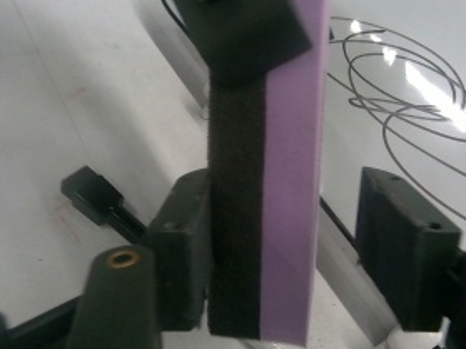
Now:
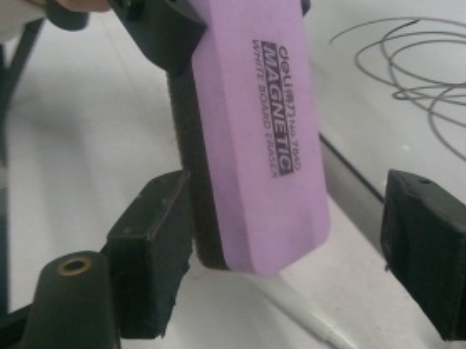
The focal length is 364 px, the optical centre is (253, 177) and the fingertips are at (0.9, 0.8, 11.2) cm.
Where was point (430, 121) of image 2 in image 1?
[384, 135]
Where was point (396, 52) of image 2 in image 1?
[358, 57]
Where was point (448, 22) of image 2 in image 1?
[414, 42]
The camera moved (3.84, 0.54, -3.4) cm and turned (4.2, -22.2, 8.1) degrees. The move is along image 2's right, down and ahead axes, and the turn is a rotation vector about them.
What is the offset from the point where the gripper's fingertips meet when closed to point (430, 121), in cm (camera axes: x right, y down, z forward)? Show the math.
Match in image 1: (384, 135)
Lens distortion: small
Without the rotation = (384, 135) rotated by (-4.2, 22.2, -8.1) degrees = (570, 121)
Disparity in x = 570 − 430 = 140 px
Pixels from centre = 570 − 253 = 317 px
Depth = (focal length × move right − pixels from centre × move ahead) / disparity = (364 × 3.84 − 317 × (-3.4)) / 140 = (1397.76 − (-1077.8)) / 140 = 2475.56 / 140 = 17.7 cm
Right of the camera = (x − centre x) × depth / focal length = (430 − 253) × 17.7 / 364 = 8.6 cm
Down from the camera = (y − centre y) × depth / focal length = (121 − 177) × 17.7 / 364 = -2.7 cm
From the fingertips = (right, down, depth) − fingertips = (8.6, -2.7, 17.7) − (0.9, 0.8, 11.2) = (7.7, -3.5, 6.5) cm
Between the fingers? no
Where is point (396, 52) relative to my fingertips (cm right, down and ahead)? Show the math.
Match in image 1: (358, 57)
Lens distortion: small
Without the rotation = (358, 57) rotated by (-4.2, 22.2, -8.1) degrees = (512, 38)
Disparity in x = 512 − 396 = 116 px
Pixels from centre = 512 − 253 = 259 px
Depth = (focal length × move right − pixels from centre × move ahead) / disparity = (364 × 3.84 − 259 × (-3.4)) / 116 = (1397.76 − (-880.6)) / 116 = 2278.36 / 116 = 19.6 cm
Right of the camera = (x − centre x) × depth / focal length = (396 − 253) × 19.6 / 364 = 7.7 cm
Down from the camera = (y − centre y) × depth / focal length = (52 − 177) × 19.6 / 364 = -6.7 cm
From the fingertips = (right, down, depth) − fingertips = (7.7, -6.7, 19.6) − (0.9, 0.8, 11.2) = (6.8, -7.5, 8.4) cm
Between the fingers? no
